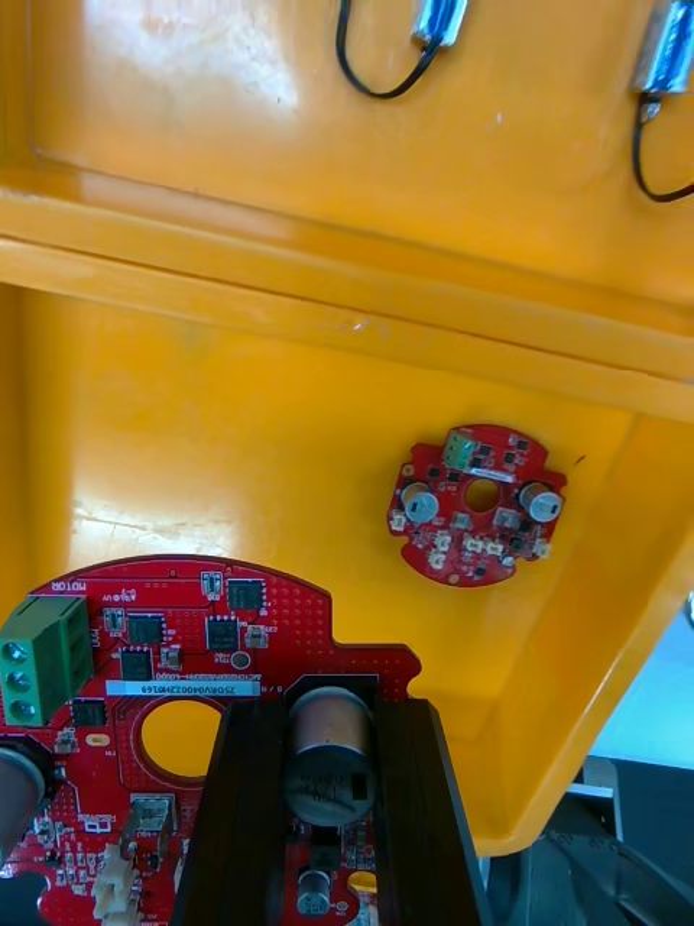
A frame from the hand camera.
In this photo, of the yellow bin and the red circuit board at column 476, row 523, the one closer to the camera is the yellow bin.
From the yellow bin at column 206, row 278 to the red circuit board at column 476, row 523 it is 19 cm.
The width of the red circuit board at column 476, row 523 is 9 cm.
